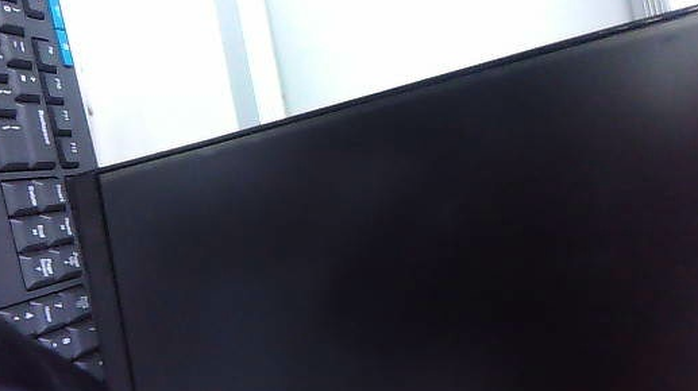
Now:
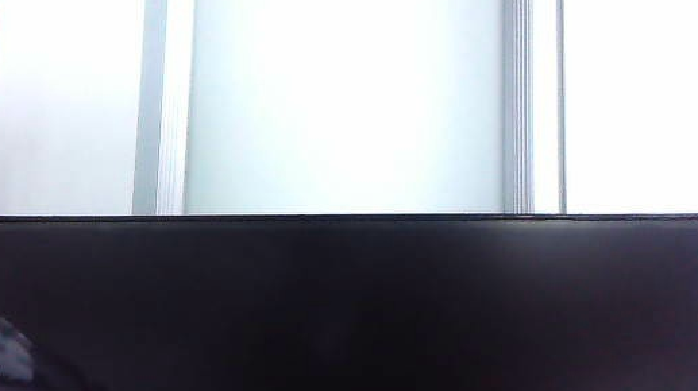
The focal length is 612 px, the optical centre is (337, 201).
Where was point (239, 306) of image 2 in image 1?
[357, 200]
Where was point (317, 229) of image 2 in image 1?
[422, 98]
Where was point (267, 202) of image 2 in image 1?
hidden
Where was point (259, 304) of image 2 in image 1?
[377, 192]
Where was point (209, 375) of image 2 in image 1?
[344, 275]
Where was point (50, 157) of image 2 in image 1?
[154, 113]
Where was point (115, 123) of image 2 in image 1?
[203, 64]
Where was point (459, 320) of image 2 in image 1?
[608, 158]
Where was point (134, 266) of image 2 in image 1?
[244, 183]
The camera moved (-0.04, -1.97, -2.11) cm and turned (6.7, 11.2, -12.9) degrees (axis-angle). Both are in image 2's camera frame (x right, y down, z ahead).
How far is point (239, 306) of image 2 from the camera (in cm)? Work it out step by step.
In image 1: (357, 200)
Lens distortion: small
With the camera's turn undone = (357, 200) rotated by (-6.7, -11.2, 12.9) degrees = (229, 263)
Parallax in y = 263 - 306 = -43 px
Pixels from centre = 263 - 201 = 62 px
Depth = (focal length · move down - pixels from centre · move ahead) / parallax = (612 · (-1.97) - 62 · (-2.11)) / (-43) = (-1205.64 - (-130.82)) / (-43) = -1074.82 / (-43) = 25.0 cm
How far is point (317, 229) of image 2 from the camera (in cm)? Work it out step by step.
In image 1: (422, 98)
Lens distortion: small
With the camera's turn undone = (422, 98) rotated by (-6.7, -11.2, 12.9) degrees = (315, 179)
Parallax in y = 179 - 229 = -50 px
Pixels from centre = 179 - 201 = -22 px
Depth = (focal length · move down - pixels from centre · move ahead) / parallax = (612 · (-1.97) - (-22) · (-2.11)) / (-50) = (-1205.64 - 46.42) / (-50) = -1252.06 / (-50) = 25.0 cm
